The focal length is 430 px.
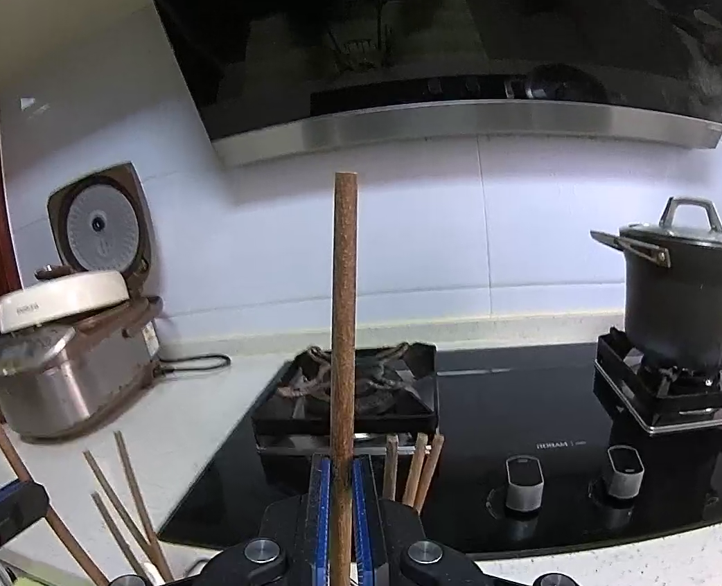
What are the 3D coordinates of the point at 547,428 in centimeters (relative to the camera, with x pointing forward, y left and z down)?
(44.8, -22.1, 15.0)

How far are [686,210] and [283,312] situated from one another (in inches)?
28.33

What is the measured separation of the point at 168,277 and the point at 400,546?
88.5 cm

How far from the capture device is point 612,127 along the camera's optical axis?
59.0 cm

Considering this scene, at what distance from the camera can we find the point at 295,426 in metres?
0.451

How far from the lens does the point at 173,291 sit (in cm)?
85.7

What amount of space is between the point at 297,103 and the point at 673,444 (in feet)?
2.242

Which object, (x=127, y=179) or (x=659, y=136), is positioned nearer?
(x=659, y=136)

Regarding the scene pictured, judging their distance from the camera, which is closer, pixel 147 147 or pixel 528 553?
pixel 528 553

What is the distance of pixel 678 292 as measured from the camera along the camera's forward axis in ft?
1.272

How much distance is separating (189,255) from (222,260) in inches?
3.06

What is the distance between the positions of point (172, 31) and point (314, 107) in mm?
257

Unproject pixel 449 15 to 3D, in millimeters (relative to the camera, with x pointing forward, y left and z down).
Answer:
(501, -127, -396)

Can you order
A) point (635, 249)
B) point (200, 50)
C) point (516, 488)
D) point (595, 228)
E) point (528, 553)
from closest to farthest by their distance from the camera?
point (528, 553)
point (516, 488)
point (635, 249)
point (200, 50)
point (595, 228)

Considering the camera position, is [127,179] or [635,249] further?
[127,179]

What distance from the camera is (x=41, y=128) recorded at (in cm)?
79.9

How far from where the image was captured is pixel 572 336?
2.359ft

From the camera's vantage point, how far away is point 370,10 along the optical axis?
0.504m

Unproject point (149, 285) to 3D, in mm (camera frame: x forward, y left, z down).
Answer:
(862, 463, -29)

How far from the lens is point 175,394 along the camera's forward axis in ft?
2.254

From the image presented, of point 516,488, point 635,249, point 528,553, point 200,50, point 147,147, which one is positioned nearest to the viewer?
point 528,553

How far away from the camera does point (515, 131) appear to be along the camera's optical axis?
2.083ft

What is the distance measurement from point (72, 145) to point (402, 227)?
78.5cm
